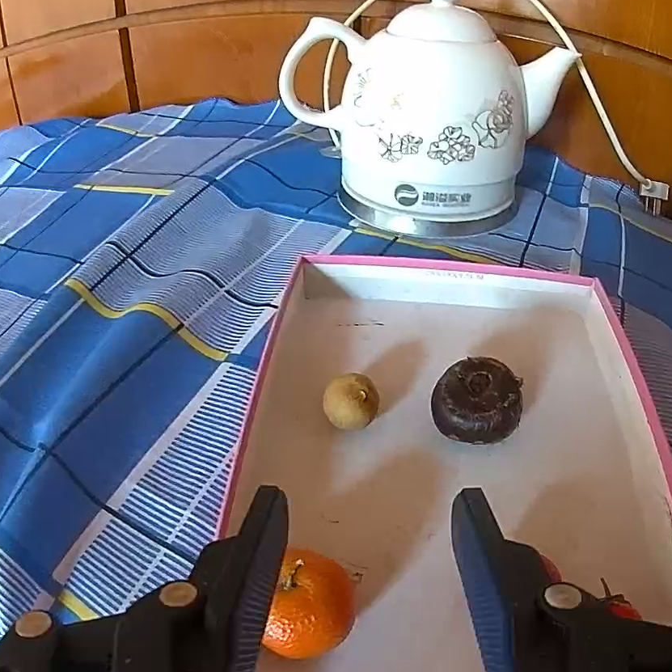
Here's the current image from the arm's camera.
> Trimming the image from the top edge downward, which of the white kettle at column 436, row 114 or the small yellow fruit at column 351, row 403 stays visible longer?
The small yellow fruit
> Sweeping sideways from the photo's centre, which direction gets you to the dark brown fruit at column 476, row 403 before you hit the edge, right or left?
Right
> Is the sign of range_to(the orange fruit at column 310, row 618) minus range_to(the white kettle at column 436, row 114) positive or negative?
Negative
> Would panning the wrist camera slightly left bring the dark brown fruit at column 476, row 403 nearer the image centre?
No
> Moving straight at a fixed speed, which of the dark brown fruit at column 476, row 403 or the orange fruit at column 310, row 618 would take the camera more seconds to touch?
The dark brown fruit
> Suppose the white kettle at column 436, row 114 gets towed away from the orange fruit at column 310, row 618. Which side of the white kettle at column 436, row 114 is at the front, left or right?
Right
